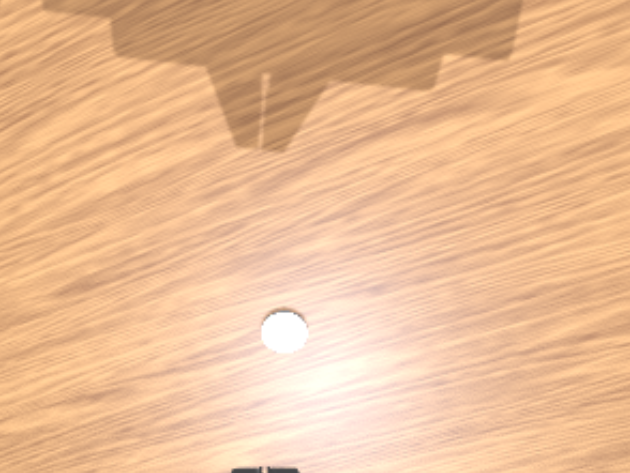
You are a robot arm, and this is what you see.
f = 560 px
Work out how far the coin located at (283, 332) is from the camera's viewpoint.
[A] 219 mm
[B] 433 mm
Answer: A
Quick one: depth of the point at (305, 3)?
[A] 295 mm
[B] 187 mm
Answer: B
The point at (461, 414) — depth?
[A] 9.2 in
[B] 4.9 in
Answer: A
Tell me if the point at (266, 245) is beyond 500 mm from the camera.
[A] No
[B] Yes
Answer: A
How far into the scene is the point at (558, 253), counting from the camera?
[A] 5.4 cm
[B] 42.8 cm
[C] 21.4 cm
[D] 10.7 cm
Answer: C
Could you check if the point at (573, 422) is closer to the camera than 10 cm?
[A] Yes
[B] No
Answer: B
